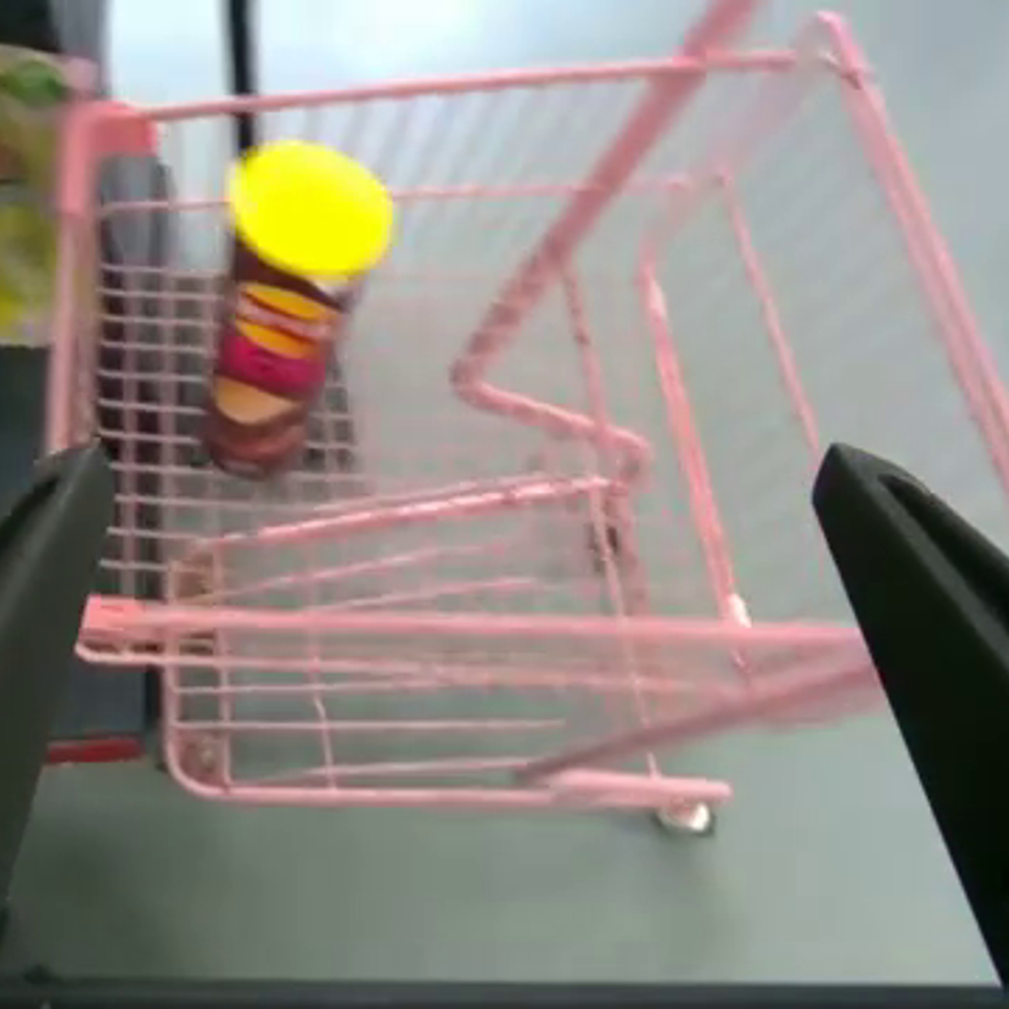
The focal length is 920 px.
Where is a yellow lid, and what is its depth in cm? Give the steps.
Position in the image: (309, 200)
Edge pixels: (230, 196), (390, 223)
Apparent span = sqrt((390 - 230)**2 + (223 - 196)**2) = 162 px
Physical span ~ 6.7 cm
Depth = focal length * physical span / apparent span = 920 * 6.7 / 162 = 38.0 cm
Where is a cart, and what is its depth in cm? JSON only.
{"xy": [452, 536], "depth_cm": 116.1}
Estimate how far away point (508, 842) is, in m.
1.107
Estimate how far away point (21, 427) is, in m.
0.656
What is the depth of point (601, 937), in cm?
108.2
